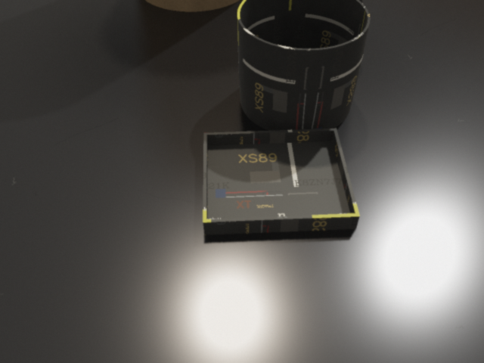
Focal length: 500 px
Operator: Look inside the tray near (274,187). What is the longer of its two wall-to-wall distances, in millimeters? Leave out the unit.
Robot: 71
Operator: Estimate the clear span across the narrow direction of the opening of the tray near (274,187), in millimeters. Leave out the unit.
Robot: 60
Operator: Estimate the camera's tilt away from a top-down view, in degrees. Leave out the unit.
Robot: 43
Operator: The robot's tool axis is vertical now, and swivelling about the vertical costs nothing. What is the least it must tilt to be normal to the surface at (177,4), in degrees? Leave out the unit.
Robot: 85
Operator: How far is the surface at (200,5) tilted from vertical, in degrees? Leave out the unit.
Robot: 5
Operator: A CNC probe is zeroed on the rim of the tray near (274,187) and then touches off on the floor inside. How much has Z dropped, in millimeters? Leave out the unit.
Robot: 8
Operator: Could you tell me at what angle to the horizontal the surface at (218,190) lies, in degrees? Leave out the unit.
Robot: 0
